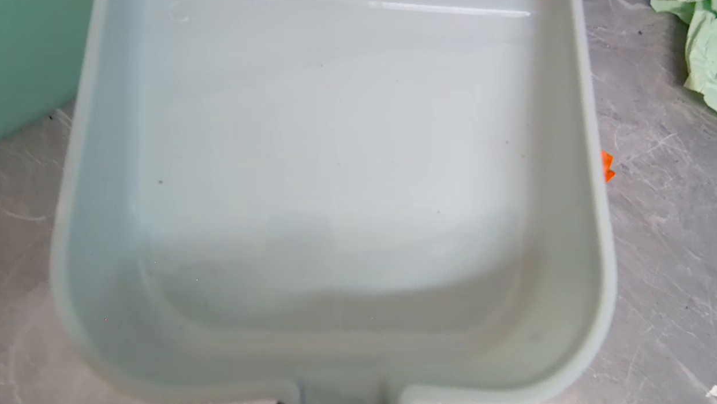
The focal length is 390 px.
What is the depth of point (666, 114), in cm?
31.5
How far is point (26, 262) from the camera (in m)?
0.238
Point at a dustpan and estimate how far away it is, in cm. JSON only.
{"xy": [332, 144], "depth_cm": 11.8}
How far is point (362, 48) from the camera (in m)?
0.122
